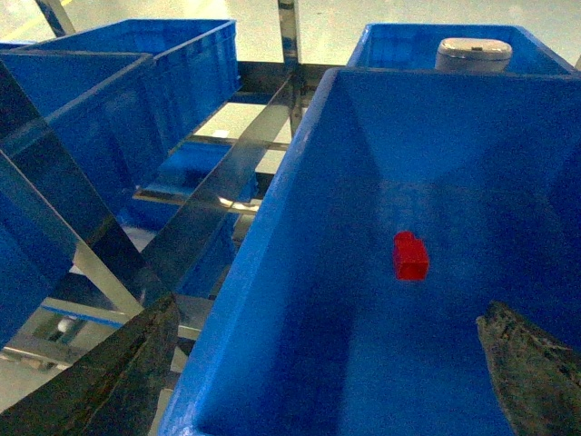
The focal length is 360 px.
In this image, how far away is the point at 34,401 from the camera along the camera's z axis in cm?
6.2

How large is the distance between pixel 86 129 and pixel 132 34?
68.1 cm

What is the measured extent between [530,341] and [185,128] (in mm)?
742

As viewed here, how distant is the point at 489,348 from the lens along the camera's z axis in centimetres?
9.5

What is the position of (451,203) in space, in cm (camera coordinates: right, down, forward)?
(22.8, -3.3, 52.8)

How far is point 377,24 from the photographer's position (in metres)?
0.801

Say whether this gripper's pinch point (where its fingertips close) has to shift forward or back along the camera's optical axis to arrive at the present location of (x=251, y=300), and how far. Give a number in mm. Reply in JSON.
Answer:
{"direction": "forward", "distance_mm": 119}

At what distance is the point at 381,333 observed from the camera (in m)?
0.380

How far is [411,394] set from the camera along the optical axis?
1.087ft

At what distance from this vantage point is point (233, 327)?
0.196 metres

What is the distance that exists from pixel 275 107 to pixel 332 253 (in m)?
0.448

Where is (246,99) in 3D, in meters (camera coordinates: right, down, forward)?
(-0.134, -0.343, 0.982)

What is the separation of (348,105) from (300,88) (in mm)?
480

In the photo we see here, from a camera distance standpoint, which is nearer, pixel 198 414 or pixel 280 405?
pixel 198 414

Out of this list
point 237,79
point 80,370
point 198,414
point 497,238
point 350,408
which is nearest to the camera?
point 80,370

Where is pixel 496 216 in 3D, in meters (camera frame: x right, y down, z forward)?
(0.280, -0.012, 0.503)

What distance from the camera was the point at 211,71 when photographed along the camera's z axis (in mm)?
806

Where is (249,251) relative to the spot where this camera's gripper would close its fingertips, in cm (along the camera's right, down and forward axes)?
(-4.0, -0.6, 13.6)

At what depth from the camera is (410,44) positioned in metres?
0.812

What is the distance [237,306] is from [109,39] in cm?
96.9

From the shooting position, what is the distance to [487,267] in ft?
1.442

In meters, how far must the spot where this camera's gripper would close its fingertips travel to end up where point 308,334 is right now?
0.296

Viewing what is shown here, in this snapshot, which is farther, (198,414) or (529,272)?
(529,272)

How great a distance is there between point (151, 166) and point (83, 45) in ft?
1.496

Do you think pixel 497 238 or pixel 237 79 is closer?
pixel 497 238

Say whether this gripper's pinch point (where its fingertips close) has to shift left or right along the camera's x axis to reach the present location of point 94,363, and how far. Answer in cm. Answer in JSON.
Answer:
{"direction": "left", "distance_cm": 4.8}

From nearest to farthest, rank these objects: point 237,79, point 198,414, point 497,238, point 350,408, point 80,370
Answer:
point 80,370, point 198,414, point 350,408, point 497,238, point 237,79
